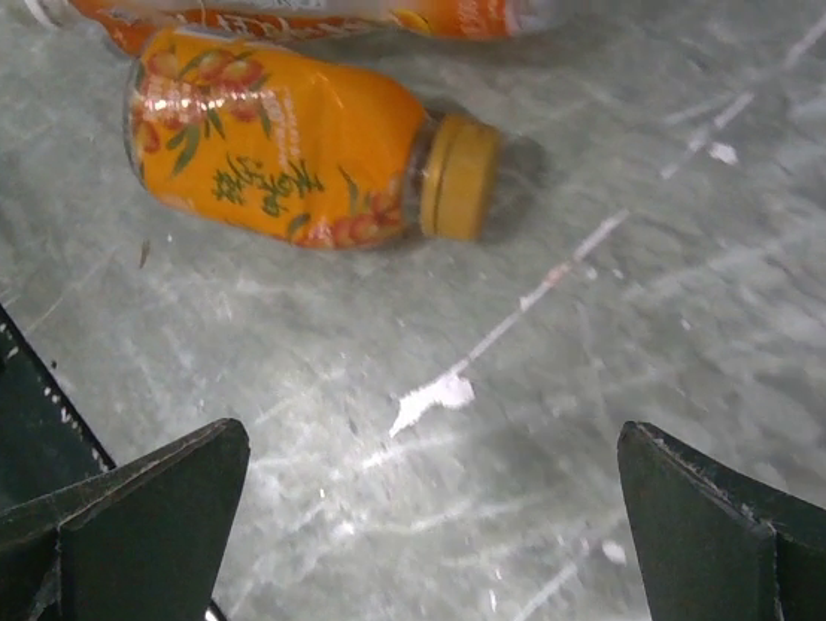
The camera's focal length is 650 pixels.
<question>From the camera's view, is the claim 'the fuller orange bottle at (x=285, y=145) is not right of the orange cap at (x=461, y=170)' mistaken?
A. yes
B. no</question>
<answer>B. no</answer>
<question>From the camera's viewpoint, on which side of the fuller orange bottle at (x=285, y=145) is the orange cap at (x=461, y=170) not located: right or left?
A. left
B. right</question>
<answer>A. left</answer>
